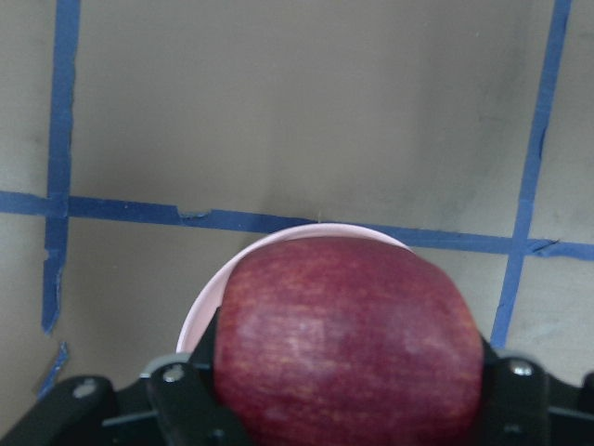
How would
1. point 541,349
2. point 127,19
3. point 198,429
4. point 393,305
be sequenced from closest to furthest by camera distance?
point 198,429, point 393,305, point 127,19, point 541,349

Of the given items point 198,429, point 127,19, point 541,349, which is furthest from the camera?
point 541,349

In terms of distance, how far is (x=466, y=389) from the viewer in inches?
4.09

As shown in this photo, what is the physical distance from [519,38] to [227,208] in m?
0.177

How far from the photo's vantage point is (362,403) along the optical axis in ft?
0.320

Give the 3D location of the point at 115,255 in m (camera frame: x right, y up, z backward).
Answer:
(-0.093, -0.017, -0.213)

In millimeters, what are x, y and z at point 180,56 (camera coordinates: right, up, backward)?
(-58, 77, -203)

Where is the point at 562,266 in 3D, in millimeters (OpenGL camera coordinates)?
(153, -27, -257)

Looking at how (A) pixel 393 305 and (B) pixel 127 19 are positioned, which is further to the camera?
(B) pixel 127 19

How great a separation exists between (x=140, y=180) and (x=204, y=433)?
0.497 ft

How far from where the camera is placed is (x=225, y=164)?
0.705 feet

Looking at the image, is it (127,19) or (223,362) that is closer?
(223,362)

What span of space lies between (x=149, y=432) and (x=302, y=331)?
0.040 metres

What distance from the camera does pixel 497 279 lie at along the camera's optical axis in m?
0.251

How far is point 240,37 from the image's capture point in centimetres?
20.6

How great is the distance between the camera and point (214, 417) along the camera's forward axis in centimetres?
8.8

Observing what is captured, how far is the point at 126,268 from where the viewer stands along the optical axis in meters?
0.215

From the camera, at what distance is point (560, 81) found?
9.33 inches

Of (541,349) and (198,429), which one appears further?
(541,349)

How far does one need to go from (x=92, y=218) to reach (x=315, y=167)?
4.39 inches

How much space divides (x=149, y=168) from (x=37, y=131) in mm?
52

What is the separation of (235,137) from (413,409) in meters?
0.154

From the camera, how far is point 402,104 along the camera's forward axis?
0.225 meters
